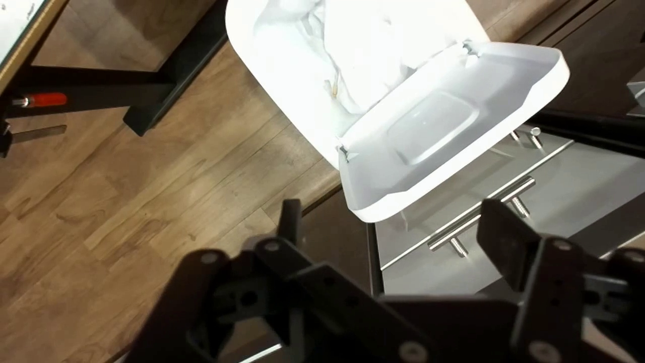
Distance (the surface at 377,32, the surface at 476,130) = 37.5 cm.
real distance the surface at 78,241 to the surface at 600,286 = 165.4 cm.
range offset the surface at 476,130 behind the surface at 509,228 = 24.3 cm.
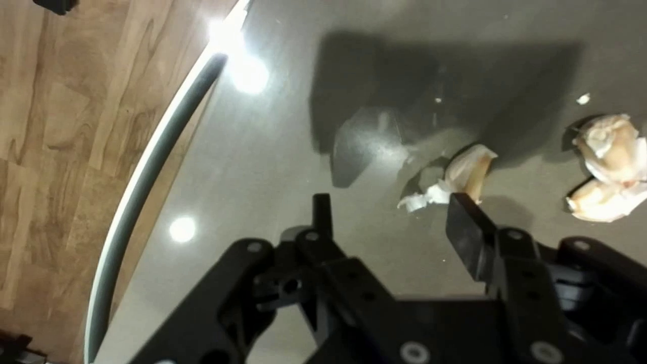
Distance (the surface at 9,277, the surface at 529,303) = 219.4 cm.
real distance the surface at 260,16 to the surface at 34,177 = 160.4 cm.
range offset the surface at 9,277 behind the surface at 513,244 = 154.9 cm.
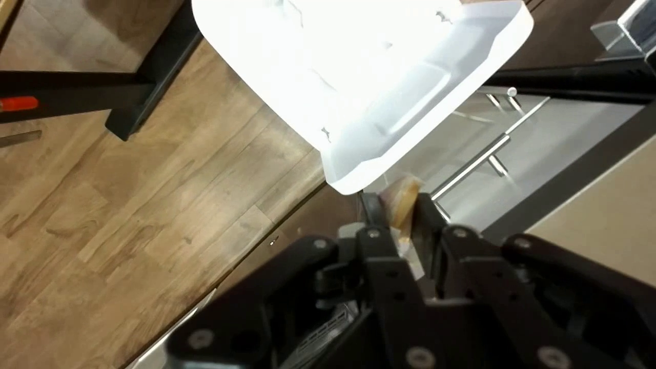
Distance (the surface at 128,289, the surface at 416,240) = 153.1 cm.
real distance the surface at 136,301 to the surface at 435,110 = 145.1 cm.
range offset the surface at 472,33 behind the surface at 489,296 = 36.6 cm.
